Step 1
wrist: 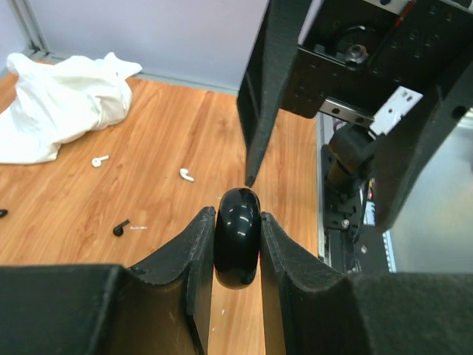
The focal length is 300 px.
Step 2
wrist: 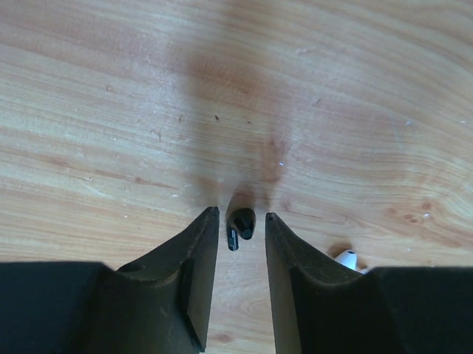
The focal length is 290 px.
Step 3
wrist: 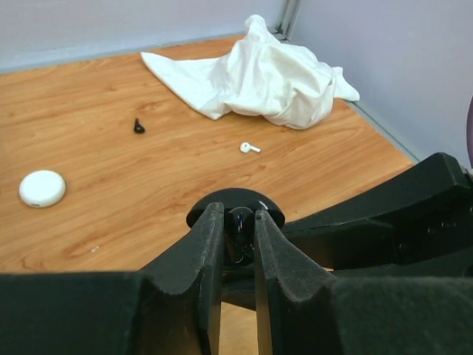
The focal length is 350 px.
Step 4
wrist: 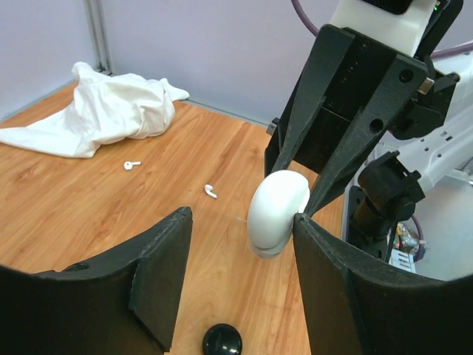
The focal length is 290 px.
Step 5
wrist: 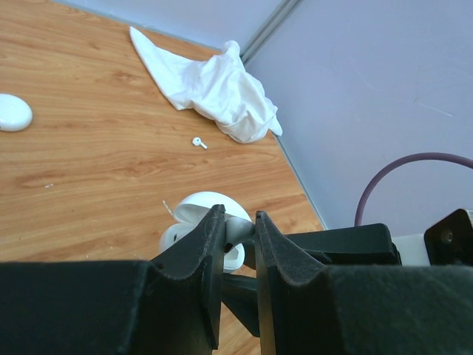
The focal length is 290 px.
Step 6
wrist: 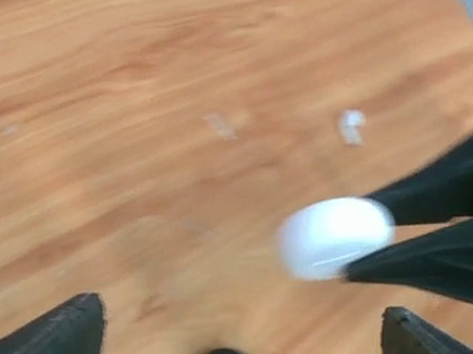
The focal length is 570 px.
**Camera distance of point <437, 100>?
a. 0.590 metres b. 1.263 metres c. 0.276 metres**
a

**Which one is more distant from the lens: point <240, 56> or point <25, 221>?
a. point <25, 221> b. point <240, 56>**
b

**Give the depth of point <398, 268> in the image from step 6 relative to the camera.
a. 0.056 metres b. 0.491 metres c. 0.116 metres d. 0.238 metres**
d

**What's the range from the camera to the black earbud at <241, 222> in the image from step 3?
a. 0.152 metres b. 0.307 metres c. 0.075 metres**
a

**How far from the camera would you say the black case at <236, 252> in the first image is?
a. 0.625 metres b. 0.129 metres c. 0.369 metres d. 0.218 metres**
b

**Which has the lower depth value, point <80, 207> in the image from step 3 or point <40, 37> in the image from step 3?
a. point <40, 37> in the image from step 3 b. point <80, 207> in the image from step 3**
b

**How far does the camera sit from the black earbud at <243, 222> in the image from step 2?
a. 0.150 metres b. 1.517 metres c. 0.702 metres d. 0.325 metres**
a

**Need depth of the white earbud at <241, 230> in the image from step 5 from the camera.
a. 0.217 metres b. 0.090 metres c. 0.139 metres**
c

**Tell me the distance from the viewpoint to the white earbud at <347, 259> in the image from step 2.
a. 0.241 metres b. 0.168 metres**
b

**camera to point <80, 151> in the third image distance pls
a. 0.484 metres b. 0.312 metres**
a

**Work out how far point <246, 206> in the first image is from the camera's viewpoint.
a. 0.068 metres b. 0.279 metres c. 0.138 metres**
c

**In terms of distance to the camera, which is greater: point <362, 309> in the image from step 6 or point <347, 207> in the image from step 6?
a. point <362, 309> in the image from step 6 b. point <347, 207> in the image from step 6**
a

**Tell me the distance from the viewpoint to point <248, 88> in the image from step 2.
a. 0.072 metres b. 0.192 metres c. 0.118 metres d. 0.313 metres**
c

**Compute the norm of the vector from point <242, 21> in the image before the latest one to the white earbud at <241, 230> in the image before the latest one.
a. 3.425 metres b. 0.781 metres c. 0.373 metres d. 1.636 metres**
b

